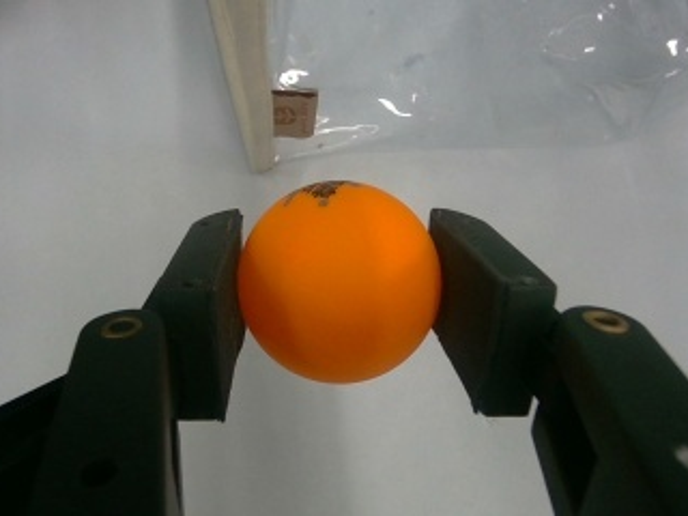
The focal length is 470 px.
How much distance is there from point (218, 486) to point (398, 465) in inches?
3.15

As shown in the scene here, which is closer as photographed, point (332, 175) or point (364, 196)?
point (364, 196)

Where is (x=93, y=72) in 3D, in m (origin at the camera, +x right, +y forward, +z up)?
(-0.133, 0.236, 0.099)

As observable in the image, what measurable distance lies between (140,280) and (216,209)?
1.96 inches

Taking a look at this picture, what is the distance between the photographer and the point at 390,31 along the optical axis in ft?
0.80

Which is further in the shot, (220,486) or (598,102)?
(598,102)

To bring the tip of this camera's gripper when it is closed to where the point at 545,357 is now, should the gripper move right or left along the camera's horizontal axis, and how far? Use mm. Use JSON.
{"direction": "right", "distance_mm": 34}

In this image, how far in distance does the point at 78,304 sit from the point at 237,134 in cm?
11.4

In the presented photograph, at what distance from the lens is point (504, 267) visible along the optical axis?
8.2 centimetres

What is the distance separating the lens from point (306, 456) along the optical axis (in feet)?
0.67

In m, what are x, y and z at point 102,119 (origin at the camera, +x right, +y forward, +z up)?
(-0.126, 0.231, 0.072)

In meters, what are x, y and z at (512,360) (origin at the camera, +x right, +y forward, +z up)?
(0.028, 0.082, -0.017)

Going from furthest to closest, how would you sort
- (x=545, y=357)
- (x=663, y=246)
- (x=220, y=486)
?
(x=663, y=246)
(x=220, y=486)
(x=545, y=357)

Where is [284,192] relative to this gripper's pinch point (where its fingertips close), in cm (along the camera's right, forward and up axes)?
(-2.8, 11.3, 3.8)

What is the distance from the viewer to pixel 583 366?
67 millimetres

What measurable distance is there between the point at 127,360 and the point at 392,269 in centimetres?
4.9

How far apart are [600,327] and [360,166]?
0.551ft

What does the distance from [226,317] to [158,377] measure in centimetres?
2.4

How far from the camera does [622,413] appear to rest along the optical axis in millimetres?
57

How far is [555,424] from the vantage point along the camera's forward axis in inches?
2.92

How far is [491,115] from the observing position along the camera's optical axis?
235 millimetres

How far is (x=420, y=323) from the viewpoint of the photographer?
3.69 inches

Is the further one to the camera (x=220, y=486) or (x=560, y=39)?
(x=560, y=39)

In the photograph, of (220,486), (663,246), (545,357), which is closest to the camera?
(545,357)

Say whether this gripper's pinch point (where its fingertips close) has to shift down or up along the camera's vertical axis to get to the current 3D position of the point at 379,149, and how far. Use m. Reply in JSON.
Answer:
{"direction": "up", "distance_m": 0.060}

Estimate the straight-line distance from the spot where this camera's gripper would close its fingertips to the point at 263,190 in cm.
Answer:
12.6

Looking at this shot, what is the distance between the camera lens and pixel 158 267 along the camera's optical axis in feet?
0.72
